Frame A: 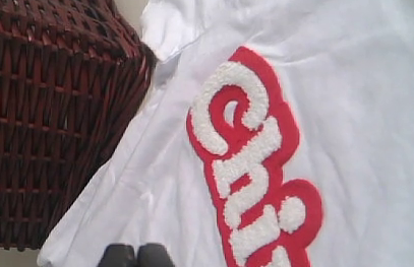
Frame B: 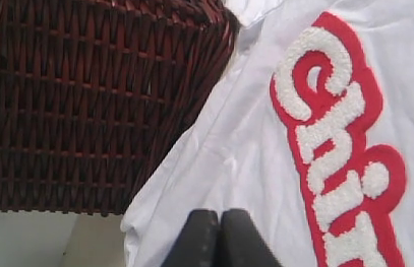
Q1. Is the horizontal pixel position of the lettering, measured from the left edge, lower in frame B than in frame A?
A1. no

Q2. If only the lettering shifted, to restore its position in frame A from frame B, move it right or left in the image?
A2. left

